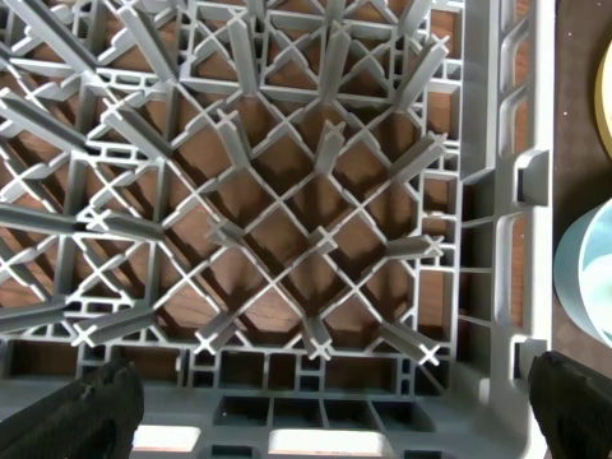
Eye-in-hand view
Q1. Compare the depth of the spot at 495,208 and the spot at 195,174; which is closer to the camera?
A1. spot at 495,208

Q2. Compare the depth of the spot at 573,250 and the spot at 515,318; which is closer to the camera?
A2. spot at 515,318

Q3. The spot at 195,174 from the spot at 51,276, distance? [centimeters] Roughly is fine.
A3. 11

